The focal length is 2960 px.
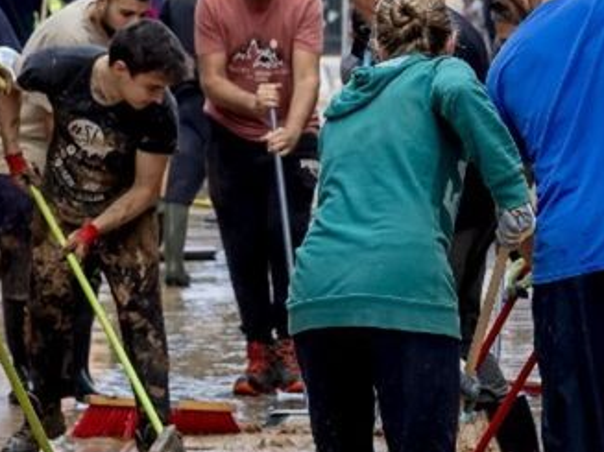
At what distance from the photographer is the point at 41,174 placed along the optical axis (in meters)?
10.3

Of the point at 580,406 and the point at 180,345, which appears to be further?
the point at 180,345

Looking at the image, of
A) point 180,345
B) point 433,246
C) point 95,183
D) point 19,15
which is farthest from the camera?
point 19,15

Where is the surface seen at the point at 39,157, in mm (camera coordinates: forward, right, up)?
(10437, -921, 240)

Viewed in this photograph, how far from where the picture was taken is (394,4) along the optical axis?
702cm

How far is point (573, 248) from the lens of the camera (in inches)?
284

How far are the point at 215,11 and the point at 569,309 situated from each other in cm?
475

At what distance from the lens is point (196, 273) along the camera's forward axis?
701 inches

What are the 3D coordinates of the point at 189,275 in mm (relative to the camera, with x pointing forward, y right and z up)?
(17640, -670, -297)

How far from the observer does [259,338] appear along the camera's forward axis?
481 inches

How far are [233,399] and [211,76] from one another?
137 cm

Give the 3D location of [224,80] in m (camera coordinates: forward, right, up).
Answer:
(11.69, -0.31, 0.58)

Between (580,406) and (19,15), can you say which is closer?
(580,406)

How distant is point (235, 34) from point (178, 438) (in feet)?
12.5

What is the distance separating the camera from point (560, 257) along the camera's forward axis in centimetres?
726

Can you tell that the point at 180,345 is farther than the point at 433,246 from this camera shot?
Yes

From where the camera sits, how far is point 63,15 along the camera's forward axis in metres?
12.0

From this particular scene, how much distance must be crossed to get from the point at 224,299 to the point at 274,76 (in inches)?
181

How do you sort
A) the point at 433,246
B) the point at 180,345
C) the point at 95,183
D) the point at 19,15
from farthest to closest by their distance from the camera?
the point at 19,15 > the point at 180,345 > the point at 95,183 > the point at 433,246

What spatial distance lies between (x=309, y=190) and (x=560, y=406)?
15.8ft

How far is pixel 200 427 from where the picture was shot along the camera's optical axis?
11.0 metres

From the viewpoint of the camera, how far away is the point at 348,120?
699 centimetres

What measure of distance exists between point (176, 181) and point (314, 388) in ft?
32.1
